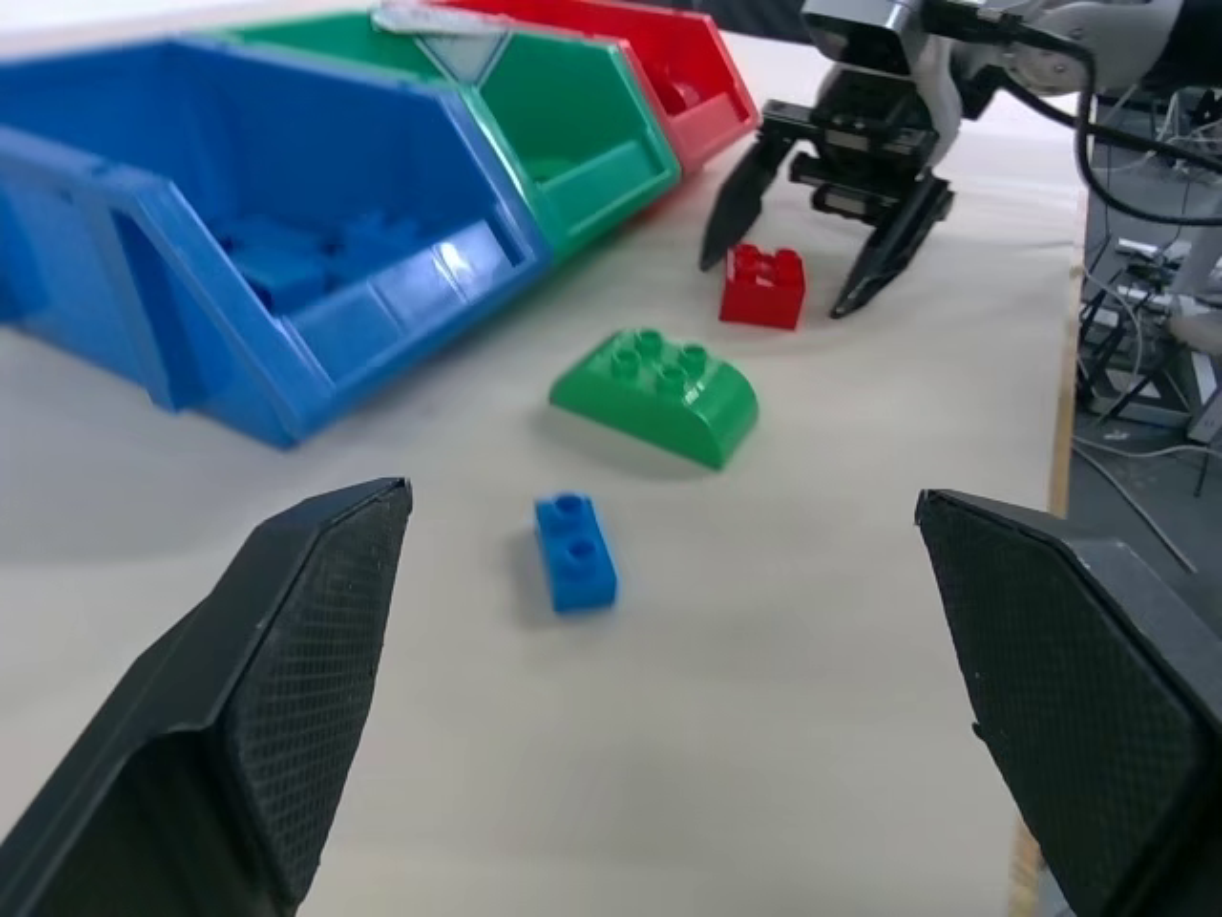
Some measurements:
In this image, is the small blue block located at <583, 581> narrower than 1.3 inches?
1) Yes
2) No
1
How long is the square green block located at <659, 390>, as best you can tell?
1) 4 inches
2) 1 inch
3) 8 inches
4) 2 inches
4
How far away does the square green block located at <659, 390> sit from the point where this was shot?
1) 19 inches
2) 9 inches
2
